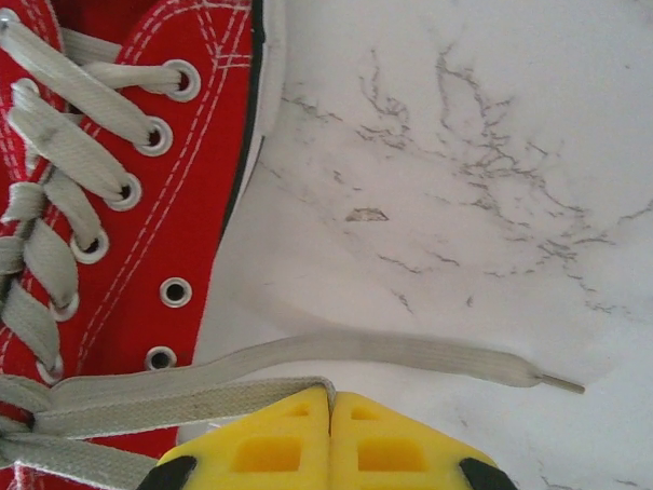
From the viewpoint of this photo, pixel (58, 194) is 101 millimeters away.
From the lens, pixel (218, 101) is about 109 millimeters away.
Measured from the camera, pixel (315, 195) is 149 millimeters away.
Pixel (456, 433) sits 158 millimeters from the camera.
The photo places pixel (471, 217) at a depth of 151 millimeters.
In camera coordinates, pixel (119, 465) has a depth of 95 millimeters.
